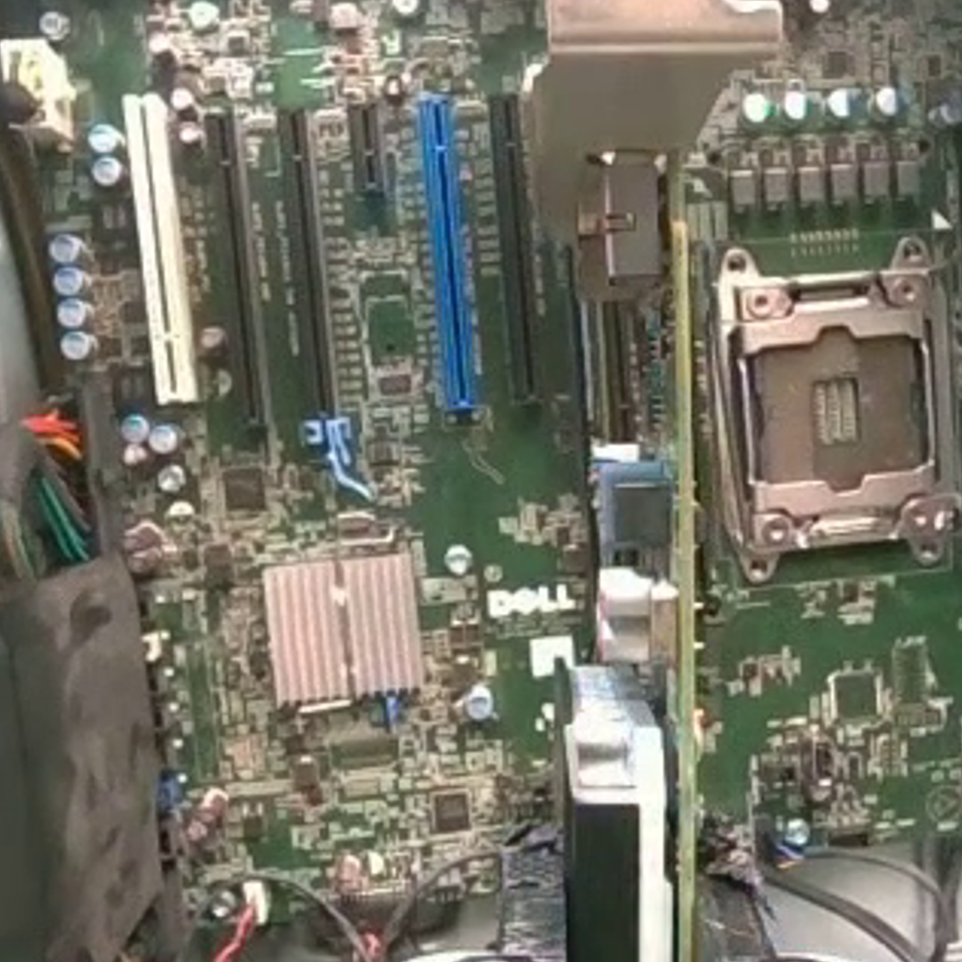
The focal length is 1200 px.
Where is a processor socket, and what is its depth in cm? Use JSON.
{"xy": [829, 375], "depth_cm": 37.2}
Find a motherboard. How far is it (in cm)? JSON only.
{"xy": [391, 452], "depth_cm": 36.1}
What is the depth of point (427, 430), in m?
0.363
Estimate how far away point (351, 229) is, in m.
0.355
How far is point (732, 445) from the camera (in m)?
0.368
